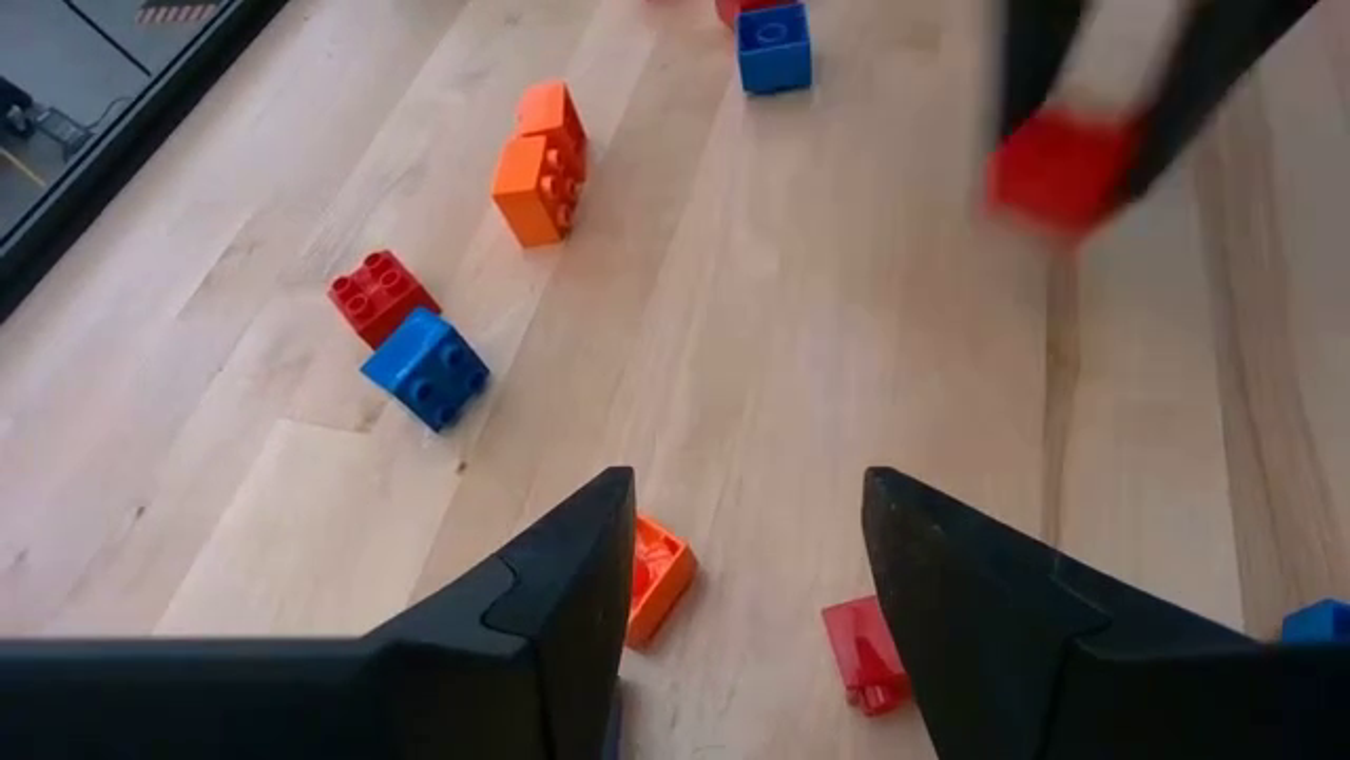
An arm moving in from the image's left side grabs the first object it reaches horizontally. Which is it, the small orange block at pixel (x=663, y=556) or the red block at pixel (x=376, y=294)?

The red block

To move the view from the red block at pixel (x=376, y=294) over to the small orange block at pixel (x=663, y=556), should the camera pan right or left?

Right

